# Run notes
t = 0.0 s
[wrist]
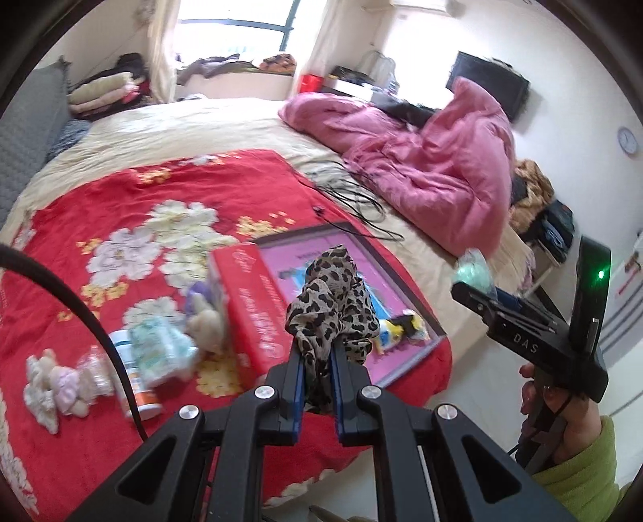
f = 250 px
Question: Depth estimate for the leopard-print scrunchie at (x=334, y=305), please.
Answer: It's roughly 12.0 centimeters from the lens.

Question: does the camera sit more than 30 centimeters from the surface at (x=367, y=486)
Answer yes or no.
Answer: yes

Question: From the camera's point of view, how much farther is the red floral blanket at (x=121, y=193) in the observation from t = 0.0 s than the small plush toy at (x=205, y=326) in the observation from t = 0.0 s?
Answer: The gap is 18.4 centimeters.

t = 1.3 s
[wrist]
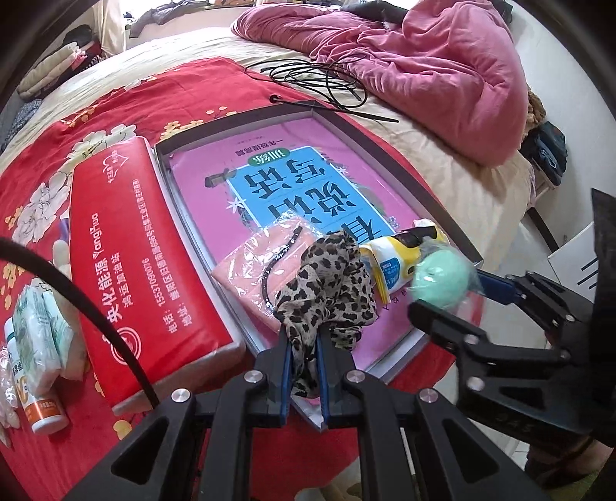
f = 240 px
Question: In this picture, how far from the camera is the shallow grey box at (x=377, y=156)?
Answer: The camera is 25.4 centimeters from the shallow grey box at (x=377, y=156).

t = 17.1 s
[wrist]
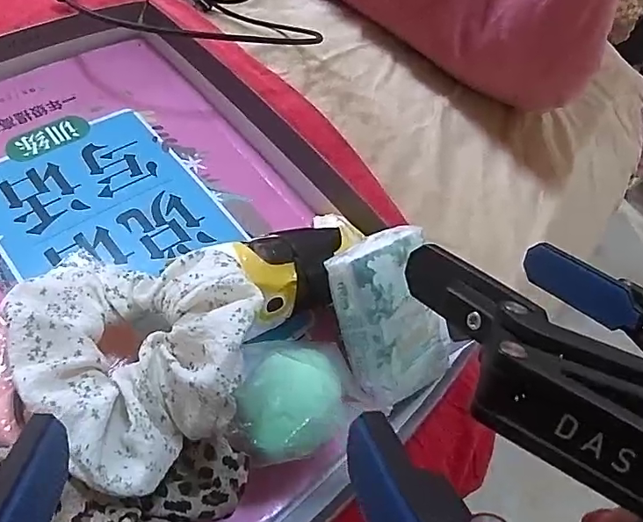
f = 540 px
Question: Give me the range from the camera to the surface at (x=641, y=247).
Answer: The camera is 161.9 centimeters from the surface at (x=641, y=247).

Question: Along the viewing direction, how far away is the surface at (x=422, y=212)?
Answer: Roughly 37.3 centimeters from the viewpoint.

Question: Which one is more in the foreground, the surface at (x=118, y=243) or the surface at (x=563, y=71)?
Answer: I'd say the surface at (x=118, y=243).

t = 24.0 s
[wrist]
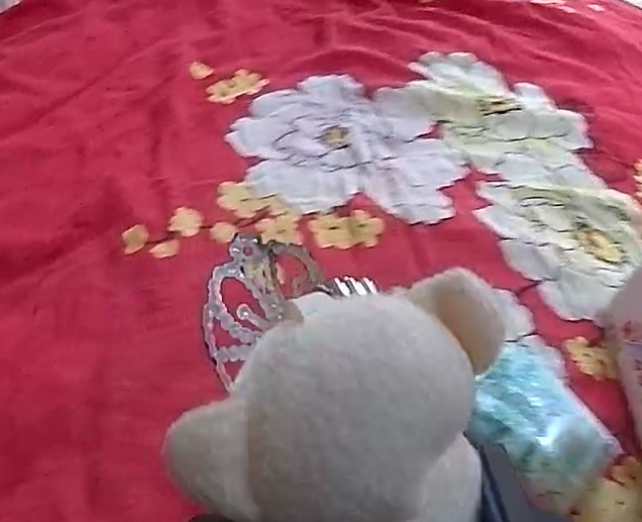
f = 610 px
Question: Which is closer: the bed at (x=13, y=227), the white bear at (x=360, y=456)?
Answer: Closer: the white bear

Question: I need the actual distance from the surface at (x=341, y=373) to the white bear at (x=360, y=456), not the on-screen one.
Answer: About 1.3 centimeters.

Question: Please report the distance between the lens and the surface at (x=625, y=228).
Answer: Maybe 40.8 centimeters.

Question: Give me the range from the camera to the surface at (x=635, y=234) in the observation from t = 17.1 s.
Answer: Approximately 164.4 centimeters.

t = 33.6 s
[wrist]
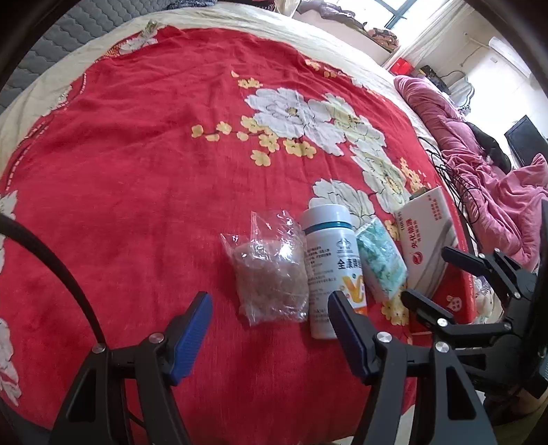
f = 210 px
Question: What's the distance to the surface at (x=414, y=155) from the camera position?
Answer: 45.0 centimeters, roughly.

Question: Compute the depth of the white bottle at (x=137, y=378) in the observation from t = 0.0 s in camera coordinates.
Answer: It's 21.0 centimeters away.

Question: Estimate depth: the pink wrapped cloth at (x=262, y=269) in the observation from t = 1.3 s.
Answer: Looks like 17.1 centimeters.

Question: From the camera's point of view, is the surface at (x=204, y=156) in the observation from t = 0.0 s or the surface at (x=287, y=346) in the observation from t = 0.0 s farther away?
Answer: The surface at (x=204, y=156) in the observation from t = 0.0 s is more distant.

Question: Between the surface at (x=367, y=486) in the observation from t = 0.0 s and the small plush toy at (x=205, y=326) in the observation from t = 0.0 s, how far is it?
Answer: That's roughly 74.3 centimeters.

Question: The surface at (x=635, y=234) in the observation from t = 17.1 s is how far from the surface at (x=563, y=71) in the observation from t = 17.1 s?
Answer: Somewhere around 150.1 centimeters.

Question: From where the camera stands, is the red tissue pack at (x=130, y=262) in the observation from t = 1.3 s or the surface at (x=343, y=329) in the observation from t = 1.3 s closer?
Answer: The nearer one is the red tissue pack at (x=130, y=262) in the observation from t = 1.3 s.

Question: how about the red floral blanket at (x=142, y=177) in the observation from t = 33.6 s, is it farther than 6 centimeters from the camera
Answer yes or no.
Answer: yes

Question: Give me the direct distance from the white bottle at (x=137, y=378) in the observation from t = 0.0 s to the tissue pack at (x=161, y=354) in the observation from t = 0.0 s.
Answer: Close to 4.7 centimeters.

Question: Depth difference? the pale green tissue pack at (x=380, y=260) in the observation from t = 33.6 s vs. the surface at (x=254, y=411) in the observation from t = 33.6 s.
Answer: The pale green tissue pack at (x=380, y=260) in the observation from t = 33.6 s is 7.8 centimeters farther back.

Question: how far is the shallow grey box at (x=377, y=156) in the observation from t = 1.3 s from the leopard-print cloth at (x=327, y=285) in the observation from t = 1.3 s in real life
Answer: I get 20.9 centimeters.

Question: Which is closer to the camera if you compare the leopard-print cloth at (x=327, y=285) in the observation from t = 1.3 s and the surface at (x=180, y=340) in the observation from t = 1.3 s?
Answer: The surface at (x=180, y=340) in the observation from t = 1.3 s is the nearer one.

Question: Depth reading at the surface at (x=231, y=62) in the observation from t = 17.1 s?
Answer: Looks like 35.3 centimeters.

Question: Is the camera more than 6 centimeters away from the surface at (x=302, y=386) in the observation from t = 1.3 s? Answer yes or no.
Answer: yes

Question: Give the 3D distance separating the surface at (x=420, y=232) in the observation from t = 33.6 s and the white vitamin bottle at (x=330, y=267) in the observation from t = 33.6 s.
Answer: Around 16.8 centimeters, point to point.

